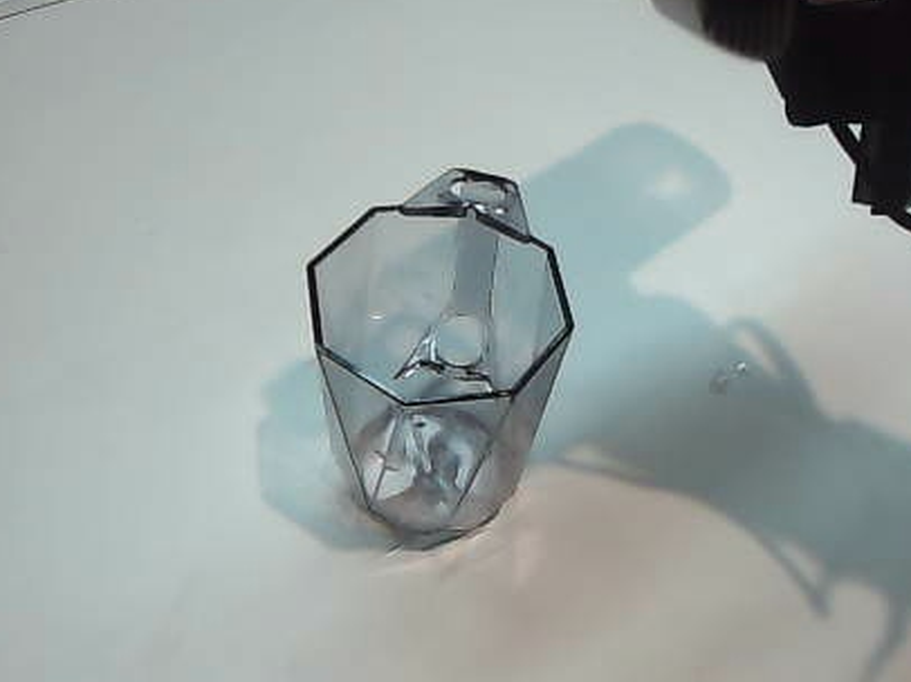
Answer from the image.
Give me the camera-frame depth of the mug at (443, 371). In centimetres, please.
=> 39.2
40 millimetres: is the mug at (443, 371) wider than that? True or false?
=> True.
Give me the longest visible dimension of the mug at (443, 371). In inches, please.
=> 4.6
